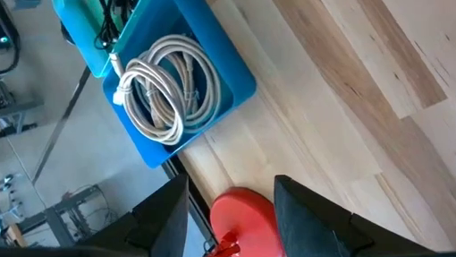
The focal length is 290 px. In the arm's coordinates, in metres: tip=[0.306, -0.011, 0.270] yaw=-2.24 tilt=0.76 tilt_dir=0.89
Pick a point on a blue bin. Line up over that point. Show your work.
Blue bin: pixel (177, 2)
Where the gripper would land: (400, 96)
Offset right in the picture ≈ -0.241 m
Offset up in the picture ≈ 0.099 m
Picture right, in the arm's axes = (cos(yaw), sin(yaw)) = (cos(-2.24), sin(-2.24)) = (-0.620, -0.784)
Picture up, in the arm's axes = (-sin(yaw), cos(yaw)) = (0.784, -0.620)
Move = offset right × picture right + offset up × picture up = -0.241 × (-0.620, -0.784) + 0.099 × (0.784, -0.620) = (0.227, 0.128) m
Target = tip + move = (0.306, -0.011) + (0.227, 0.128) = (0.533, 0.117) m
Length of the move = √(0.227² + 0.128²) = 0.261 m
Already lined up (within 0.02 m)? 0.261 ≥ 0.02, so no
